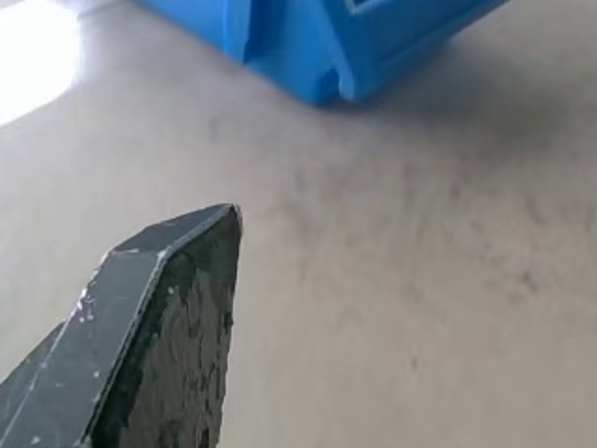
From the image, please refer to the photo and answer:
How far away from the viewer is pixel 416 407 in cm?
19.1

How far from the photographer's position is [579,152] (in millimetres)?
282

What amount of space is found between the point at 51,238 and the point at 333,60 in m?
0.106

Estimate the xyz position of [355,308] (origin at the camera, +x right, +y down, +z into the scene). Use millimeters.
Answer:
(17, 25, 216)

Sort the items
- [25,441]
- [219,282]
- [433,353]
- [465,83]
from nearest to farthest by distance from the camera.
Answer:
[25,441] < [219,282] < [433,353] < [465,83]

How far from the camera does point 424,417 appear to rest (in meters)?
0.189

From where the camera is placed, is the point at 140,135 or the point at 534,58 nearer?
the point at 140,135

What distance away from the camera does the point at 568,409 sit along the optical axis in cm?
19.2

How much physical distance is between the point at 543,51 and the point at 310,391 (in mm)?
213

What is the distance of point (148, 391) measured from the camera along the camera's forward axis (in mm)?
69

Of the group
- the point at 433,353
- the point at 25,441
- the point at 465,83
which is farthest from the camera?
the point at 465,83

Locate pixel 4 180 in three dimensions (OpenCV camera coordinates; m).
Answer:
(-0.088, -0.014, 0.234)

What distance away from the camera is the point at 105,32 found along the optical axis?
0.293 m

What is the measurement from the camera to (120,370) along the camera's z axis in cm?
6.6

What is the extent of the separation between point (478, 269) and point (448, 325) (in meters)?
0.028

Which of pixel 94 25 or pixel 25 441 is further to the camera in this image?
pixel 94 25

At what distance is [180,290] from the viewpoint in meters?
0.078

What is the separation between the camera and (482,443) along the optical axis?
0.603 ft

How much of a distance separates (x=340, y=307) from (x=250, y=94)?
0.102m

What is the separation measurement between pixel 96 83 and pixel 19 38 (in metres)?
0.038

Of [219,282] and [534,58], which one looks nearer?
[219,282]

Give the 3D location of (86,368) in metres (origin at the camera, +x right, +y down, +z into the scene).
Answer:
(-0.018, 0.012, 0.066)

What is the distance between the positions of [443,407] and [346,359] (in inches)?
1.14
